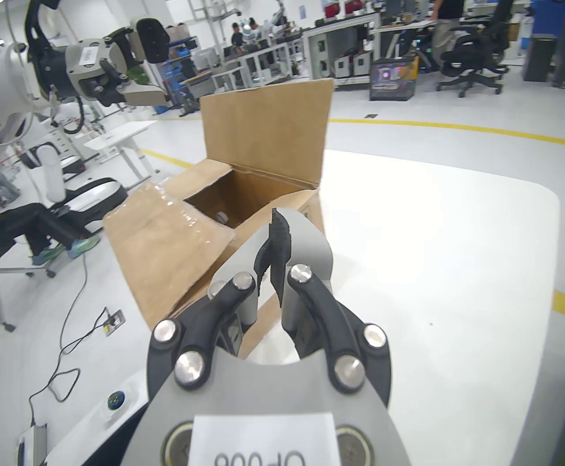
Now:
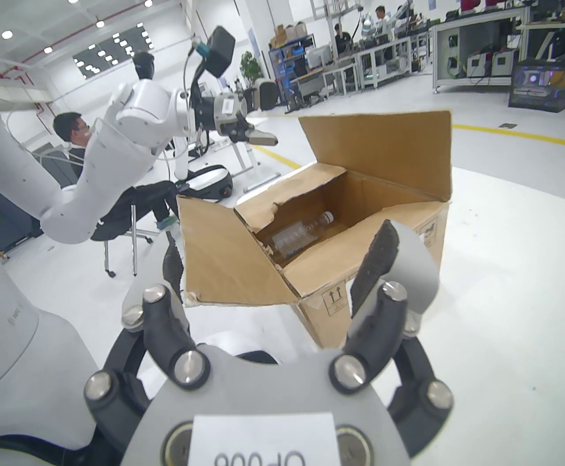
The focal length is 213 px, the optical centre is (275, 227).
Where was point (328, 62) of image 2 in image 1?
[215, 64]
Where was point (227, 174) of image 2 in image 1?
[120, 187]
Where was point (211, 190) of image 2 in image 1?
[101, 209]
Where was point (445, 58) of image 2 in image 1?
[317, 61]
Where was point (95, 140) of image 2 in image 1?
out of view
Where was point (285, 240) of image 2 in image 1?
hidden
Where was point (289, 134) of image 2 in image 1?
[186, 138]
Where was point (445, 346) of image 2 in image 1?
[349, 304]
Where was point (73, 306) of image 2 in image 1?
out of view
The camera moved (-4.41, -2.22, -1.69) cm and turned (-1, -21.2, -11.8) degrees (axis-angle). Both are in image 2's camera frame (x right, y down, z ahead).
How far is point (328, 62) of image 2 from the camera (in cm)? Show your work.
Match in image 1: (215, 64)
Lens distortion: too large to triangulate
Estimated depth ≈ 424.1 cm
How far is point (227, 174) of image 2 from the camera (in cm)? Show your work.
Match in image 1: (120, 187)
Lens distortion: small
With the camera's turn undone = (120, 187) rotated by (1, 21.2, 11.8) degrees = (227, 171)
Parallax in y = 171 - 174 = -3 px, too small to triangulate
Estimated depth ≈ 236.8 cm
